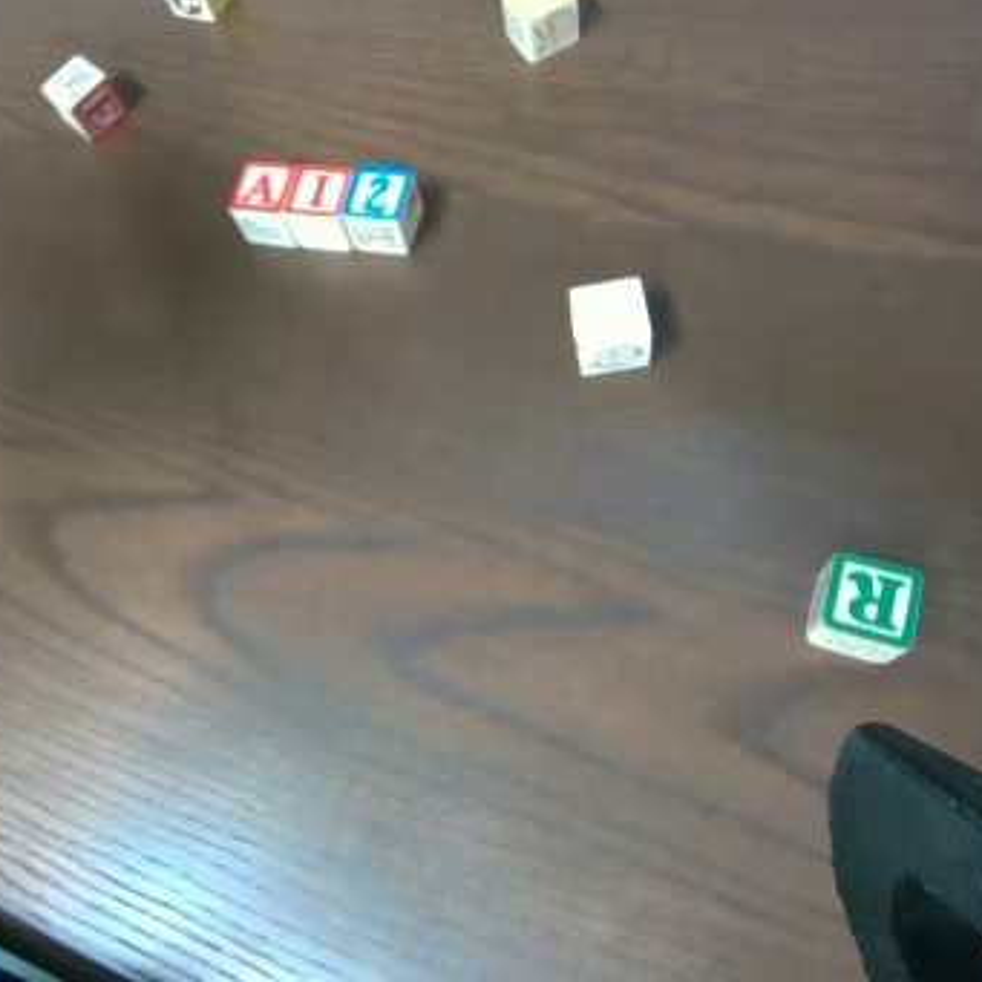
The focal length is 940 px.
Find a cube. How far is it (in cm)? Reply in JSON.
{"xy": [611, 321], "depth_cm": 39.4}
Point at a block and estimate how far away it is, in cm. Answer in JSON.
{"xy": [868, 591], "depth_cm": 33.2}
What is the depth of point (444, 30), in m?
0.52
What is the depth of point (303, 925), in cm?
36.4
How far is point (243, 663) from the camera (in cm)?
40.9
